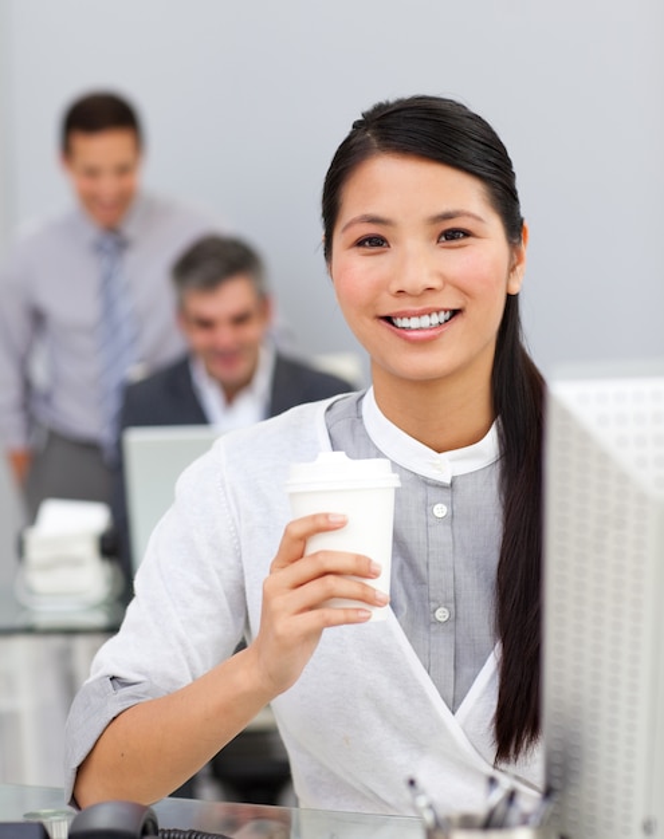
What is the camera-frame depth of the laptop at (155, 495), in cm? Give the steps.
Opposite edges: (217, 433), (133, 571)
Real size parallel to the image plane ≈ 29.1 cm
Size in the image = √((217 - 133)² + (571 - 433)²) = 162 px
Focal length ≈ 1400 px
Depth = focal length × real size / size in the image = 1400 × 29.1 / 162 = 251.5 cm
